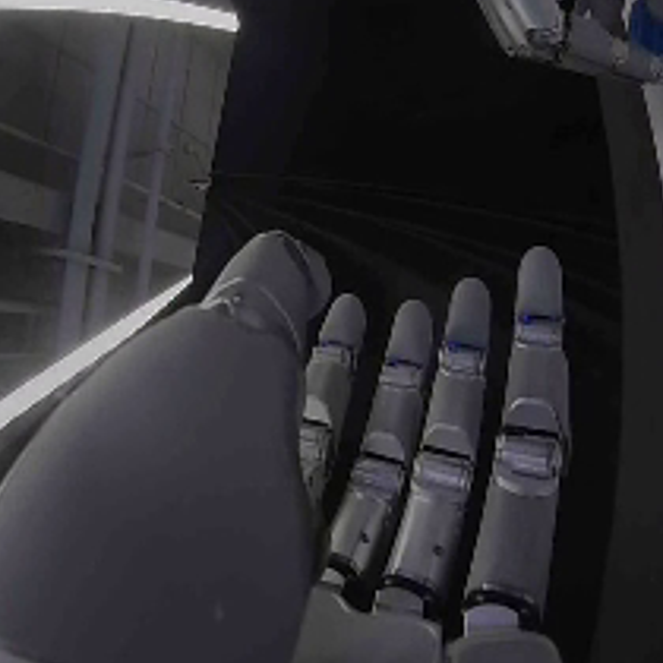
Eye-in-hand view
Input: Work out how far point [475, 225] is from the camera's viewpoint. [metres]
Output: 1.12 metres
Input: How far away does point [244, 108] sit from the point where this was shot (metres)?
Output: 1.43 metres
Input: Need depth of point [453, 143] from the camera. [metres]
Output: 1.16 metres
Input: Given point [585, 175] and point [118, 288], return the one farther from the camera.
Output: point [118, 288]
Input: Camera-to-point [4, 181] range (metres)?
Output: 1.62 metres
